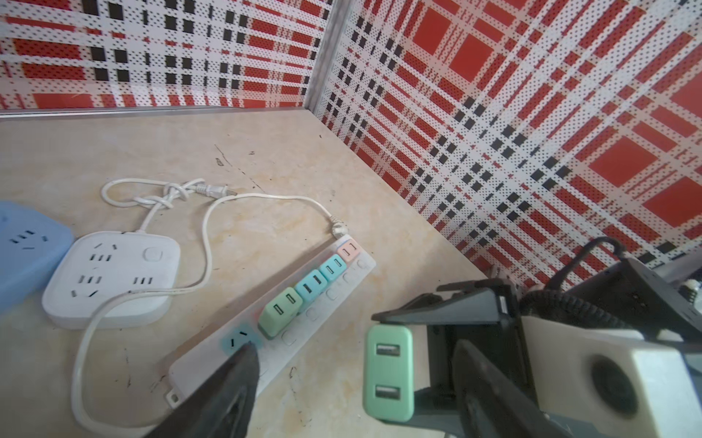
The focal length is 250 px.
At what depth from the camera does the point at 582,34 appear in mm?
457

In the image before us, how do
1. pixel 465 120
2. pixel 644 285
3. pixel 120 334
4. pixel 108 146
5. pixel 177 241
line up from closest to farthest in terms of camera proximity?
pixel 644 285 → pixel 120 334 → pixel 177 241 → pixel 108 146 → pixel 465 120

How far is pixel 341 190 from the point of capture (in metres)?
0.591

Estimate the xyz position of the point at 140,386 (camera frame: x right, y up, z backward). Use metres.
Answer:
(-0.210, -0.155, -0.239)

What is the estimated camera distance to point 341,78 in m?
0.763

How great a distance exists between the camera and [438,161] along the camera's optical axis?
2.229 ft

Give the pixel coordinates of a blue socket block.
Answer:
[23, 257]

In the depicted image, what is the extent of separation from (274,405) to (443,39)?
0.727 meters

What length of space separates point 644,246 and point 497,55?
1.578 feet

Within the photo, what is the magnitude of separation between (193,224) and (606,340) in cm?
44.4

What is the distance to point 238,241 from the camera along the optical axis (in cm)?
38.5

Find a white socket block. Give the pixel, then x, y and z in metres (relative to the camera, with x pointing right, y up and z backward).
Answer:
(113, 276), at (-0.257, -0.060, -0.261)

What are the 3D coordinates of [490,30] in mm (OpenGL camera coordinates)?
(286, 373, -529)

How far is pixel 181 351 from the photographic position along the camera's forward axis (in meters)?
0.270

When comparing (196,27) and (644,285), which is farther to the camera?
(196,27)

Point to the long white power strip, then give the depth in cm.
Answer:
(273, 356), 27.9 cm

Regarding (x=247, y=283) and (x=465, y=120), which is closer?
(x=247, y=283)

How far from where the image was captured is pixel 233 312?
1.043 ft

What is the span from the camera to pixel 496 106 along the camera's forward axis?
56.5cm

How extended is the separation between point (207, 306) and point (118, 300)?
0.282 ft
